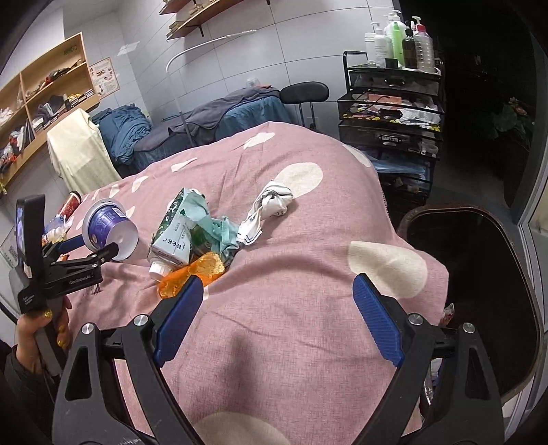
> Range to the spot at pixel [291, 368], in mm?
107 mm or so.
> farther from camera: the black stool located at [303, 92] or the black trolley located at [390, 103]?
It's the black stool.
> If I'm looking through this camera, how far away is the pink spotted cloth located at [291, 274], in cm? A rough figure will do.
The camera is 16 cm from the pink spotted cloth located at [291, 274].
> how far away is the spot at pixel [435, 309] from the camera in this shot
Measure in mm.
Somewhere near 123 mm.
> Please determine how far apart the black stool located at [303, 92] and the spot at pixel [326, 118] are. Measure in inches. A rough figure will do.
Approximately 10 in.
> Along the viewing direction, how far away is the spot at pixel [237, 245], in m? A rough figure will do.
About 0.21 m.
